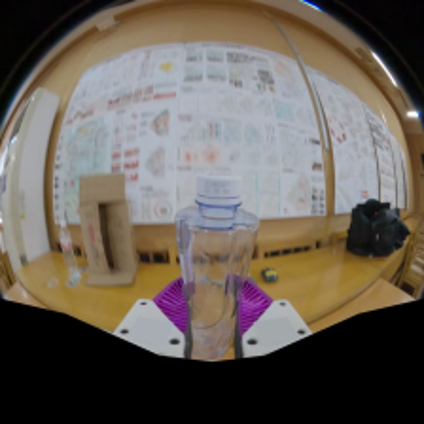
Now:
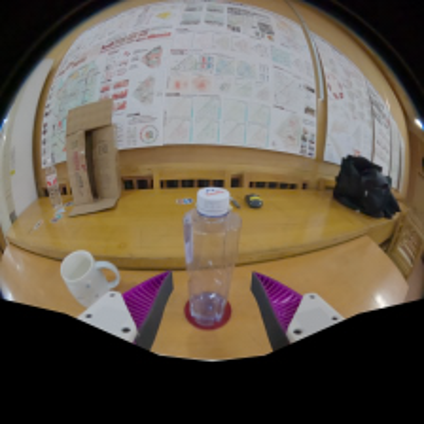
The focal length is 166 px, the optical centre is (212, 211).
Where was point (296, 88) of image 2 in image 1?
[301, 144]
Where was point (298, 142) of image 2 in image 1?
[309, 203]
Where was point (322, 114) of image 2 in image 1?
[329, 165]
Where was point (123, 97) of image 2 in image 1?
[135, 168]
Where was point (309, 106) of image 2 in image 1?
[316, 162]
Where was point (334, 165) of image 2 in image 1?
[344, 215]
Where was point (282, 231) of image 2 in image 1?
[299, 304]
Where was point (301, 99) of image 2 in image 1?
[308, 155]
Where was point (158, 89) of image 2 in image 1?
[169, 162]
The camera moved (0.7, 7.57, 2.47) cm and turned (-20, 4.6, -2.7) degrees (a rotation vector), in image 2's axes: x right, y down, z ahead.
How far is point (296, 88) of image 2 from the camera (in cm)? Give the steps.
In image 1: (301, 144)
Lens distortion: too large to triangulate
Depth ≈ 60.9 cm
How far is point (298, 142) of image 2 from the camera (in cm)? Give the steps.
In image 1: (309, 203)
Lens distortion: too large to triangulate
Depth ≈ 75.8 cm
